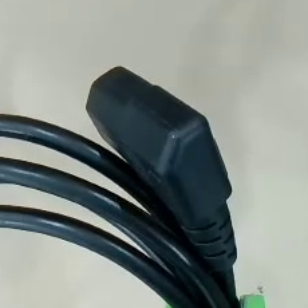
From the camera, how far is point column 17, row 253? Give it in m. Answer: 0.313
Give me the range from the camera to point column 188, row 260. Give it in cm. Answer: 12.4
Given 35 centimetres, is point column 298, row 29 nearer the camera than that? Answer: yes
